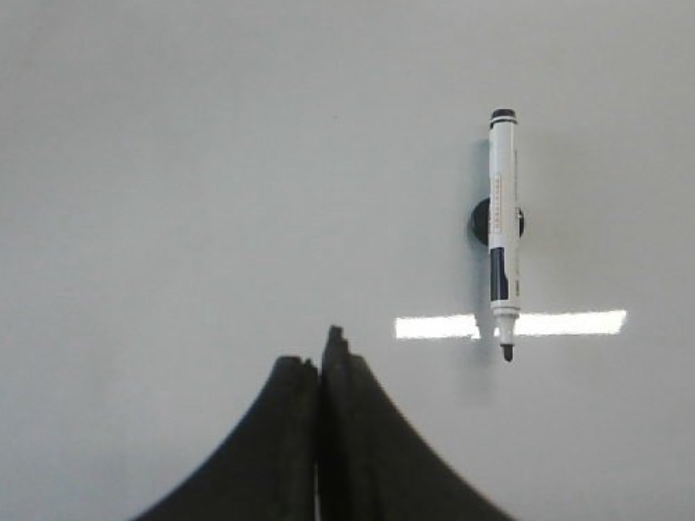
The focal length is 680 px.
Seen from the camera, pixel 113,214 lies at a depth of 38.7 cm.
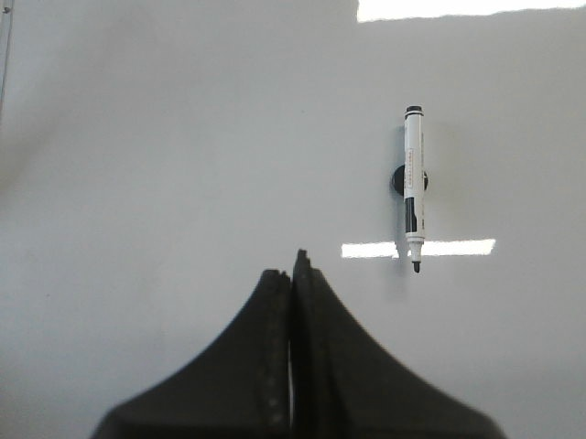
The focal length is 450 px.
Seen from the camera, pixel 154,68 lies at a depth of 41.5 cm.
